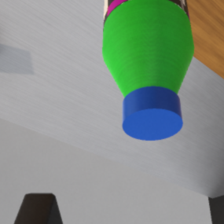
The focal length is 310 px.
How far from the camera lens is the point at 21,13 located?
0.296 metres

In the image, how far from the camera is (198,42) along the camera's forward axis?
314 mm

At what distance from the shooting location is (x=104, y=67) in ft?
1.158

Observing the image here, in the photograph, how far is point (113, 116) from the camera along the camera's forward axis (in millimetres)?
436

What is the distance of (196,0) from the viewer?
0.274 m

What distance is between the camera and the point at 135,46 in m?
0.154

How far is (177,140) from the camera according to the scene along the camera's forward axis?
48.9cm

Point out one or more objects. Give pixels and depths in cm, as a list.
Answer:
- bottle (148, 53): 15.2 cm

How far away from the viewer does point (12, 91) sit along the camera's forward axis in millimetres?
394
